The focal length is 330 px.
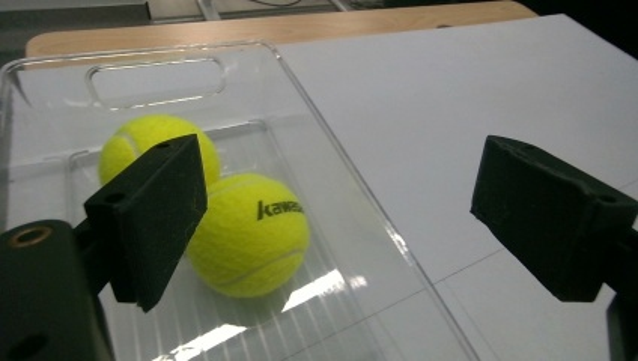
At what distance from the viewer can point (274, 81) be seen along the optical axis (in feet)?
0.828

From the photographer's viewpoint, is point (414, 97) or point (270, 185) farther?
point (414, 97)

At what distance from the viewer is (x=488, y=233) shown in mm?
258

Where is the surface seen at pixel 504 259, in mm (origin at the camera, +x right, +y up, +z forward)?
(141, -60, 246)

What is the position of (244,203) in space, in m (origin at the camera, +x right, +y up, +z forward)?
(-0.036, -0.011, 0.159)

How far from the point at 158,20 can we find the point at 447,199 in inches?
68.25

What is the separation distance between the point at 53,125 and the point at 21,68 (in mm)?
42

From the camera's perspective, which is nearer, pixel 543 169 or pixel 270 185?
pixel 543 169

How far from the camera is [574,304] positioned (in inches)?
9.19

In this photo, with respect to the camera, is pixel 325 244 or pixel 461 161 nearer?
pixel 325 244

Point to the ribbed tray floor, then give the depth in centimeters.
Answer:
(249, 322), 18.5 centimeters

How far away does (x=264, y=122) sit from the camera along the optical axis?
0.289m

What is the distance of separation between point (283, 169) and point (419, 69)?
0.235 m

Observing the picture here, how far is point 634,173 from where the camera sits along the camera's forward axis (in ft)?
1.120

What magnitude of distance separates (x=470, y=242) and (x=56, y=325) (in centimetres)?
25.7

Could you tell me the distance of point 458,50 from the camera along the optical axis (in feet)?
1.444

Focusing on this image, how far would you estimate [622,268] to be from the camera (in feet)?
0.209

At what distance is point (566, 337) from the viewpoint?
0.712 ft
